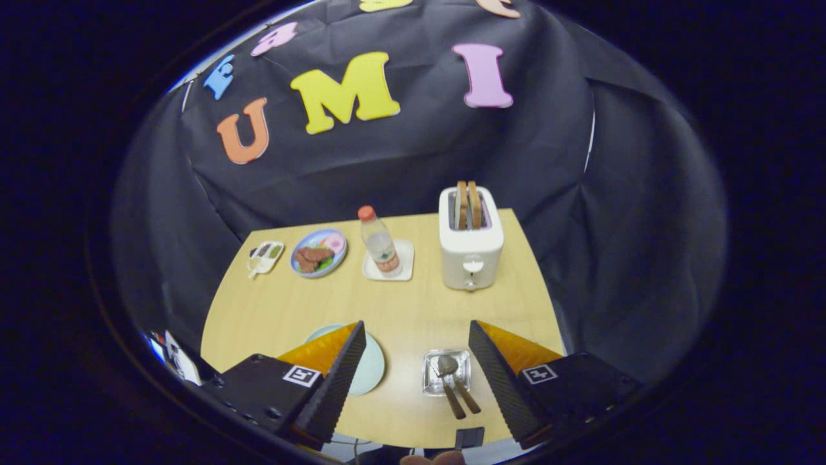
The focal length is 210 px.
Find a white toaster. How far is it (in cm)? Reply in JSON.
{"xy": [472, 246], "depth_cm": 35.4}
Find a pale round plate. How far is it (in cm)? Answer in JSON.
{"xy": [368, 375], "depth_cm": 31.7}
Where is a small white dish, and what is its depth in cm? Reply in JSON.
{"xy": [402, 244], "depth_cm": 59.4}
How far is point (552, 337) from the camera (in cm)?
32.7
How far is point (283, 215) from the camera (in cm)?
82.1
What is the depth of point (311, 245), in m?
0.623
